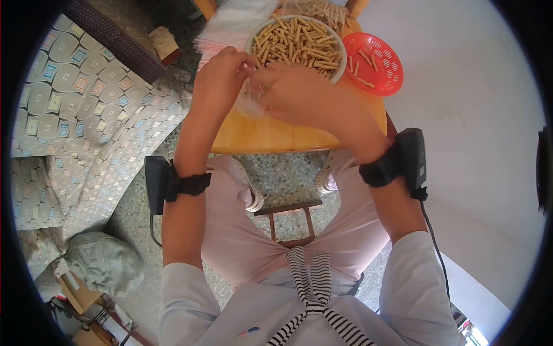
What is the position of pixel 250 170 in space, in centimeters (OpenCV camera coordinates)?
(-14.3, -0.5, 81.3)

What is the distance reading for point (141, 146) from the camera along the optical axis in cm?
56.8

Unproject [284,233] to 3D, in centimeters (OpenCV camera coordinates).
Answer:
(1.6, 30.8, 84.3)

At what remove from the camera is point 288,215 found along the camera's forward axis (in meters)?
0.837

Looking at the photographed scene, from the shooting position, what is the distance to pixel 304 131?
35.9 centimetres

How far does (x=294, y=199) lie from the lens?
2.698 feet

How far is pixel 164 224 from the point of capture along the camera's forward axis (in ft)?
0.696

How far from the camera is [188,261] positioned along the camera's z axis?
0.214 meters

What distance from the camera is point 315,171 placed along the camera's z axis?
0.815 meters

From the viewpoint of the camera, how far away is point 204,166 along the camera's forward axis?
22.6 cm

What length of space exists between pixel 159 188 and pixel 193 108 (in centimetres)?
11.0

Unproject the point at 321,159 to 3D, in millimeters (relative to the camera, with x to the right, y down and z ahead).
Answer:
(190, -57, 818)

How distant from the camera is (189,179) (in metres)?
0.200

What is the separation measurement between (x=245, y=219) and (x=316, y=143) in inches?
9.15
